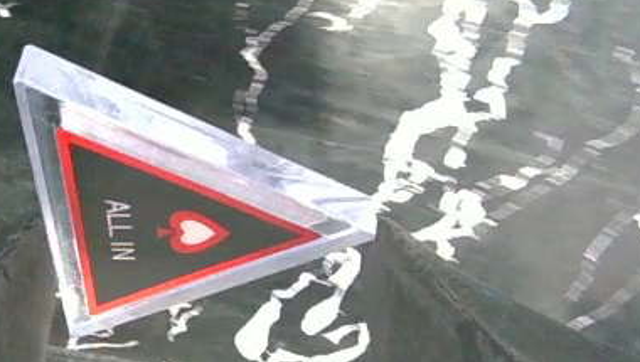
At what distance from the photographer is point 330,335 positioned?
22.0 centimetres

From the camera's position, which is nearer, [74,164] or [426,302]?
[426,302]

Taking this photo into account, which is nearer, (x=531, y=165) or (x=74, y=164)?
(x=74, y=164)

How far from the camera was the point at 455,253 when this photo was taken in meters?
0.204

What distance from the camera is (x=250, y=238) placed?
18.7cm

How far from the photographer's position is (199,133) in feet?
0.539

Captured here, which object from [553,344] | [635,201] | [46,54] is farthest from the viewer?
[635,201]

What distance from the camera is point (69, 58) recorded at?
0.480 feet

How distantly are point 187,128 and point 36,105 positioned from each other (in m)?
0.034

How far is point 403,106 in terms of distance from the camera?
16.9cm

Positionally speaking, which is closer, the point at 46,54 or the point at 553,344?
the point at 553,344

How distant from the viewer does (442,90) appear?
168 millimetres

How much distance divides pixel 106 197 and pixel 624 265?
0.145 metres

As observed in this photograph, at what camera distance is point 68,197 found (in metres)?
0.166

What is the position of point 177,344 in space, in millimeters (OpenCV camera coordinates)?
(-42, 48, 213)

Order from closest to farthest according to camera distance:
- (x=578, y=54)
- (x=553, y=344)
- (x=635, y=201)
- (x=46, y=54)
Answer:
(x=553, y=344)
(x=46, y=54)
(x=578, y=54)
(x=635, y=201)

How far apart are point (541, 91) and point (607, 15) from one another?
0.070 feet

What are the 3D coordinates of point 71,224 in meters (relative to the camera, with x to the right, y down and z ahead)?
(-0.060, 0.011, 0.171)

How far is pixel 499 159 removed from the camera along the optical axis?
0.185m

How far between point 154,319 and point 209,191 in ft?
0.167

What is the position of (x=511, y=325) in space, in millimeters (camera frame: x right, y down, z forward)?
(23, 18, 95)

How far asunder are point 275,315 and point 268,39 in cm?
9.0

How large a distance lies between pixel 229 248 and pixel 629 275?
116 mm
